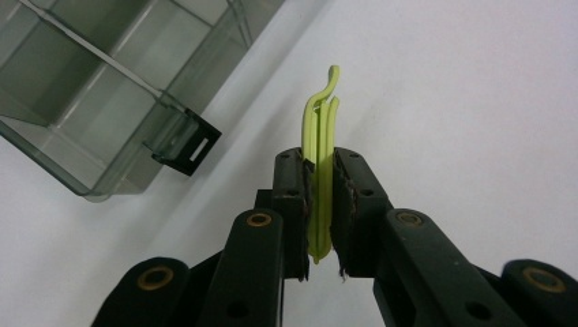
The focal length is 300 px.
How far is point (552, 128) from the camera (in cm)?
15.1
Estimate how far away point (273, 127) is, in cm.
15.4
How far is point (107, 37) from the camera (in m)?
0.15
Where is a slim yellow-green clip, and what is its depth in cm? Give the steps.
Location: (318, 136)
Endpoints: (312, 256), (322, 90)
Apparent size = √((322 − 312)² + (256 − 90)²) = 166 px
Real size ≈ 5.1 cm
Depth = focal length × real size / apparent size = 300 × 5.1 / 166 = 9.2 cm
